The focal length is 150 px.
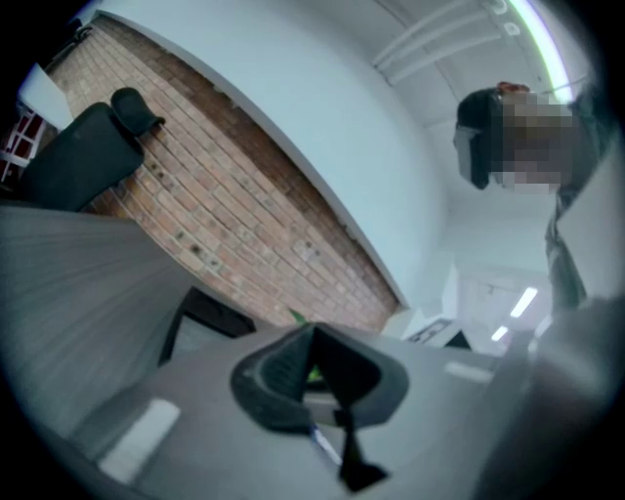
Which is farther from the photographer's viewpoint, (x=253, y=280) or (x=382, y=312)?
(x=382, y=312)

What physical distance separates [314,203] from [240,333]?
629 mm

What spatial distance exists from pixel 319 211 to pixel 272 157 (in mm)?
343

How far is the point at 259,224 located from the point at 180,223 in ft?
1.063

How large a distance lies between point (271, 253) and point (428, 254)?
1.365m

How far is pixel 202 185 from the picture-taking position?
476 millimetres

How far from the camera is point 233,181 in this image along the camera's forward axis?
0.532 meters

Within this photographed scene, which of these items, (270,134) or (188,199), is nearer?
(188,199)

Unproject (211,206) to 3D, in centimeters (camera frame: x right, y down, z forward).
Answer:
(-40.7, -17.7, 50.3)

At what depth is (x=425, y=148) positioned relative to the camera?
1.061 meters

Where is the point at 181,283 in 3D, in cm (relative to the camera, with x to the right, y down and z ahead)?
(-42.3, 10.5, 37.0)

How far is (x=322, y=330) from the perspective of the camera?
0.095 metres

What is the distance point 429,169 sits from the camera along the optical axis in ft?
3.618

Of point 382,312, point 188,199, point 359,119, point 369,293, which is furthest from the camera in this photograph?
point 382,312

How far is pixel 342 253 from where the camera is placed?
0.837 m

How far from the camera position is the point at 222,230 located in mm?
535

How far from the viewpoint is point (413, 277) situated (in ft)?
3.489

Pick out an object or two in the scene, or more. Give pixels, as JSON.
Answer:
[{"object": "black office chair", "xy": [89, 147]}]
